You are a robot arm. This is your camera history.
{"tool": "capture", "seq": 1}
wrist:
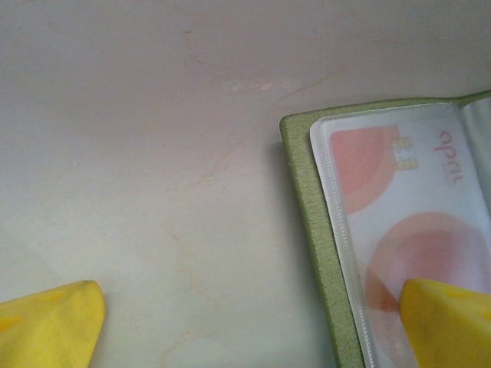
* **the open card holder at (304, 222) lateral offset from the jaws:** 1.9 cm to the right.
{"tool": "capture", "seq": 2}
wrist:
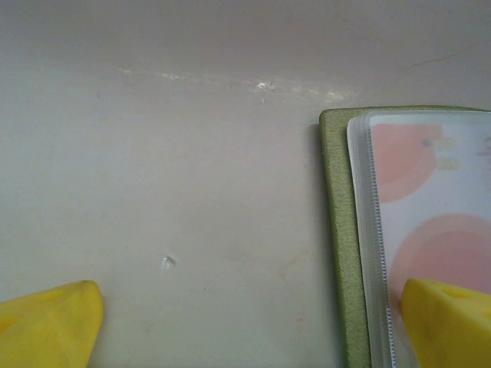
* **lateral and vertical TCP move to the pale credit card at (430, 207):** 6.1 cm to the right and 2.1 cm up.
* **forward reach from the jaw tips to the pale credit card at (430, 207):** 1.9 cm.
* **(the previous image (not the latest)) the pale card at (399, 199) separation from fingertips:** 6.0 cm.
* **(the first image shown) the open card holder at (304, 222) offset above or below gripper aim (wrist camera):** 1.2 cm up.
